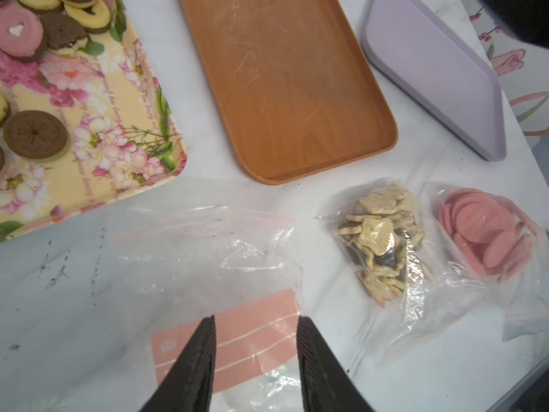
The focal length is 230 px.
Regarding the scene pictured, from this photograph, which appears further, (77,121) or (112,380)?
(77,121)

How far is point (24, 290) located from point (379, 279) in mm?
253

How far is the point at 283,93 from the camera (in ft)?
0.798

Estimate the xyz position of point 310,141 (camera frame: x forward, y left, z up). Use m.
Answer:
(0.242, -0.036, 0.063)

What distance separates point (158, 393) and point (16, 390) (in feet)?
0.418

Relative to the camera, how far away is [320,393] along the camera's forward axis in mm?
69

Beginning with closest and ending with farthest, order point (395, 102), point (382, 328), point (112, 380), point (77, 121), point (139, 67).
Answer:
1. point (112, 380)
2. point (77, 121)
3. point (139, 67)
4. point (382, 328)
5. point (395, 102)

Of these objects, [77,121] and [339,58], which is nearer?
[77,121]

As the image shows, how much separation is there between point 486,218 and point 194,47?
0.352 meters

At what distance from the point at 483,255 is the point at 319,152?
211 millimetres

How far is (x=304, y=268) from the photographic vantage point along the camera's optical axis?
0.206m

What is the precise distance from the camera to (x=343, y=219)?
0.780 feet

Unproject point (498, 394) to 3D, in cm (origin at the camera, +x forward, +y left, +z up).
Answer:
(27.2, -24.0, -18.9)

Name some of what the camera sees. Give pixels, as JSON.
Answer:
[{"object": "empty clear ziploc bag", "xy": [218, 242]}, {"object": "pink label", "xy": [245, 343]}]

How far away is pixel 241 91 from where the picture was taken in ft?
0.726

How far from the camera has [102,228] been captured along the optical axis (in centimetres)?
14.8

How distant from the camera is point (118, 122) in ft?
0.545

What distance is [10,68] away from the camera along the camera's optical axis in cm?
14.4
